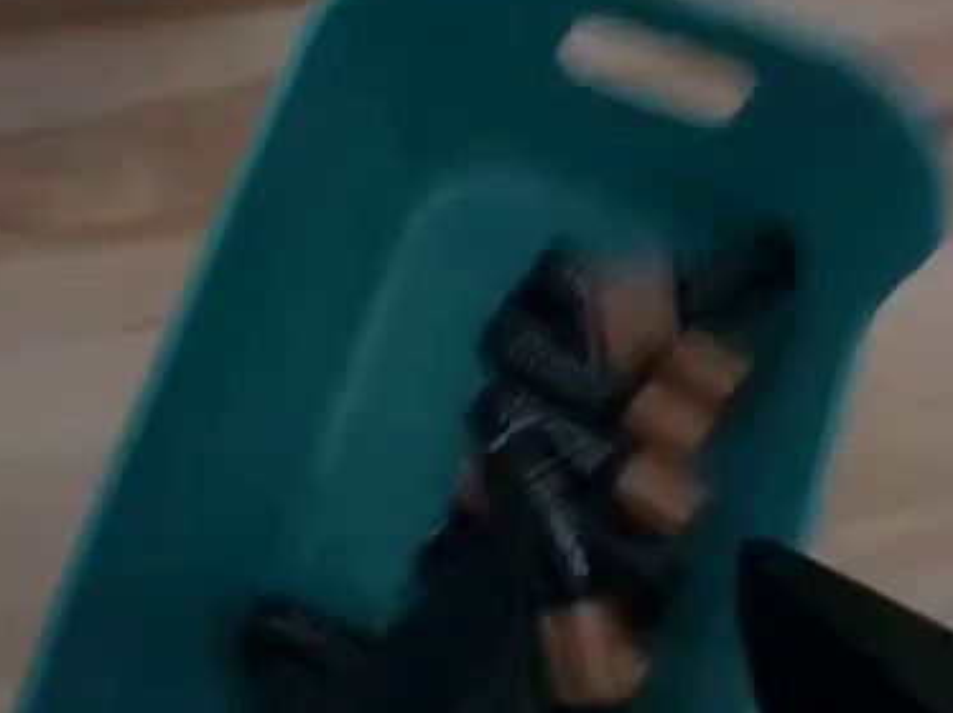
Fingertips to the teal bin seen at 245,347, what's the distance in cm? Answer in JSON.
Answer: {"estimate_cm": 8}
